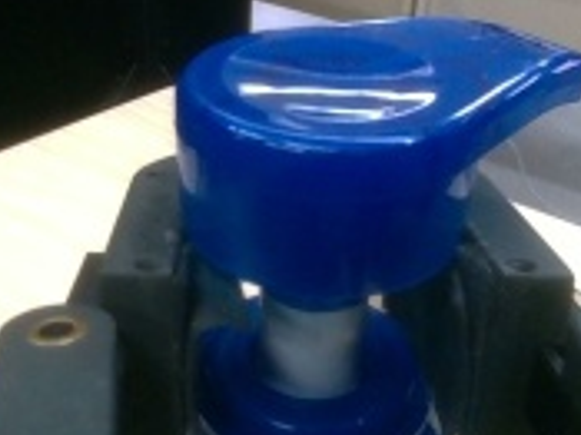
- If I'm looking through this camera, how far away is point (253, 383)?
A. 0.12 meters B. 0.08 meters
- B.
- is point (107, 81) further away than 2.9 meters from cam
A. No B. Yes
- A.
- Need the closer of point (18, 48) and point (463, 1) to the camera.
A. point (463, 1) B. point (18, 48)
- B.
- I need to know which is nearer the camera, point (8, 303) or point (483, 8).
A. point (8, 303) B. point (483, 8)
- A.
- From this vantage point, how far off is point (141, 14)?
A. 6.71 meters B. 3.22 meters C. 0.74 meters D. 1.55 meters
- D.
